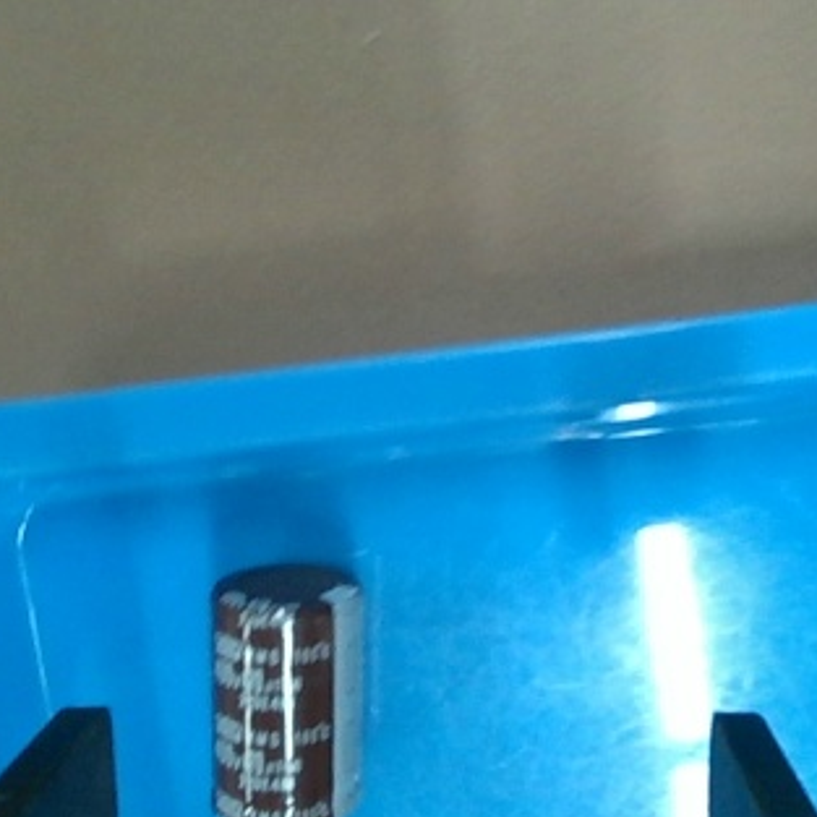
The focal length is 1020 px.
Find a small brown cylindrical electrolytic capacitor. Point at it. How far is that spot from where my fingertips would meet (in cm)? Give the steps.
Where the fingertips would meet: at (412, 766), depth ≈ 16.4 cm
Small brown cylindrical electrolytic capacitor: at (291, 619), depth ≈ 18.8 cm
Ahead = object depth − fingertip depth = 18.8 − 16.4 = 2.4 cm
Right of the fingertips ≈ -2.4 cm
Down from the fingertips ≈ -1.8 cm
Total distance = √(ahead² + right² + down²) = √(2.4² + (-2.4)² + (-1.8)²) = 3.8 cm
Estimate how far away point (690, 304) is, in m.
0.209
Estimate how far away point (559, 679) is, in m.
0.219
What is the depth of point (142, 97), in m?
0.205
